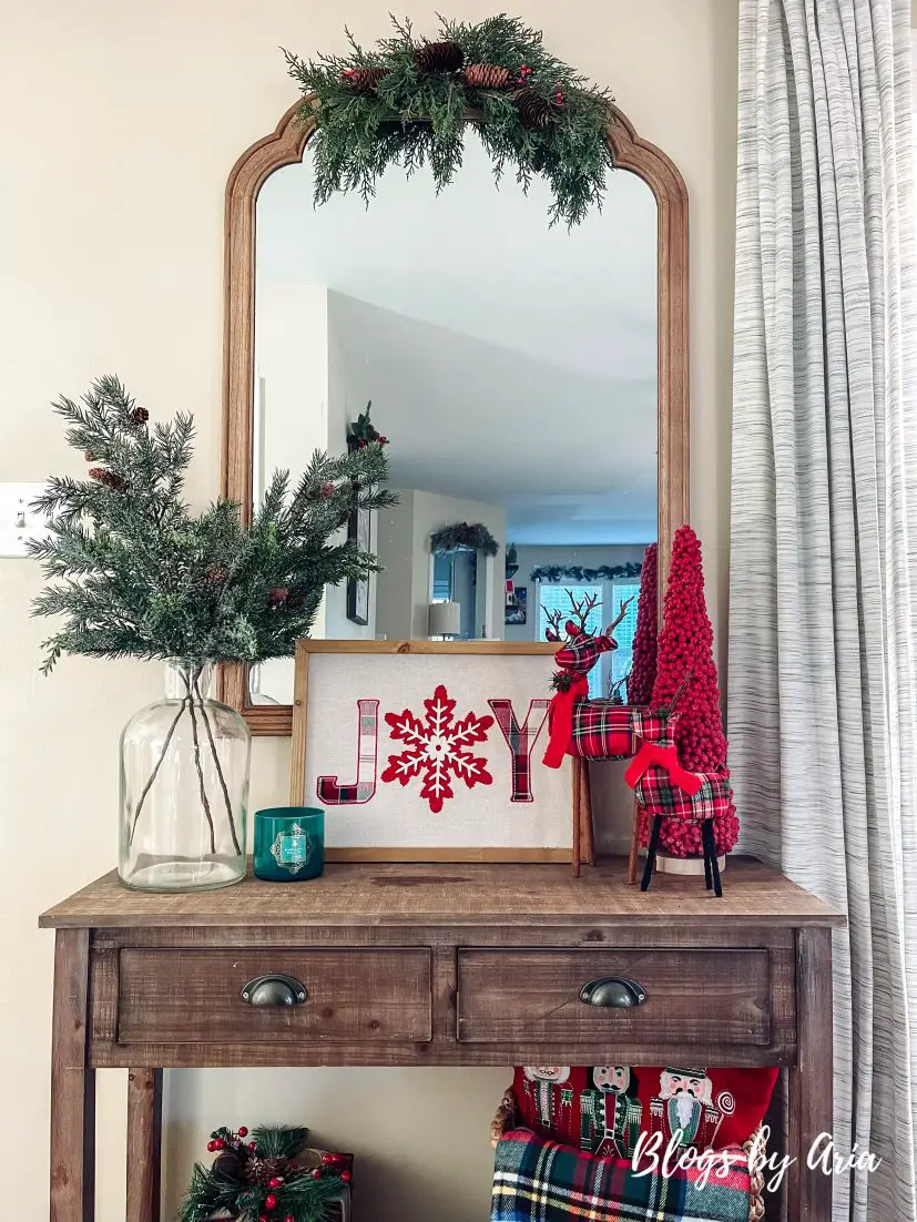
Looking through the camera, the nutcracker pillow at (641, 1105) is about 181.4 cm away.
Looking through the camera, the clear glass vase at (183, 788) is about 175.2 cm away.
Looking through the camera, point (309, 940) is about 161.4 cm away.
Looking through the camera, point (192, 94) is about 200.9 cm away.
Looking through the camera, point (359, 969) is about 162.1 cm away.
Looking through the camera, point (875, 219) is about 190.6 cm away.
